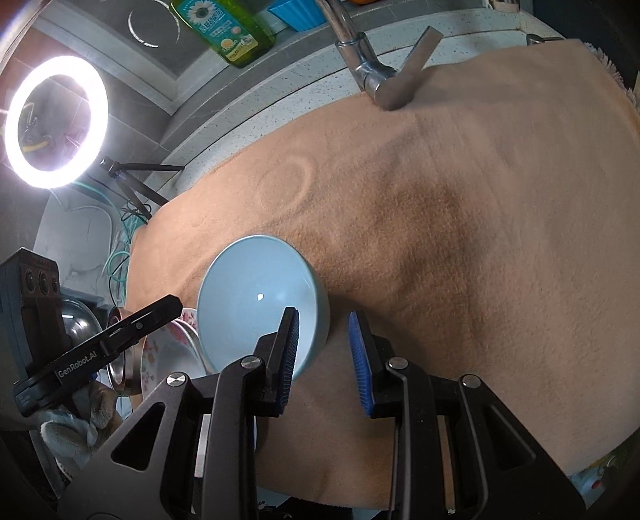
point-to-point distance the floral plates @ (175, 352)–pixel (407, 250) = 10.2 inches
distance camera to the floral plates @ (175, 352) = 9.0 inches
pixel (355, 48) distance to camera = 7.2 inches
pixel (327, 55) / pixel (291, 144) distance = 7.8 inches
